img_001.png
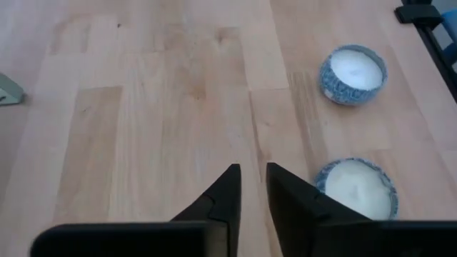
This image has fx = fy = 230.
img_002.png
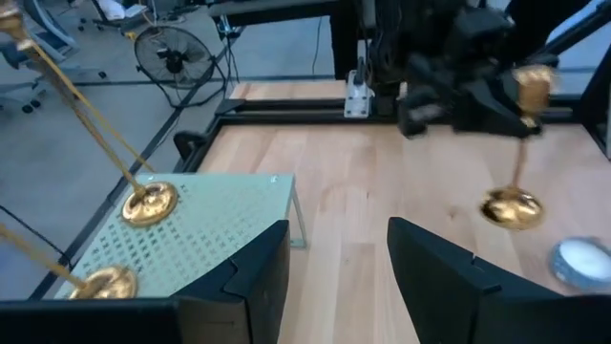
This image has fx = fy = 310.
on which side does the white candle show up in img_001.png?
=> Right.
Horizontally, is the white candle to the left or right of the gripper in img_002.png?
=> Right.
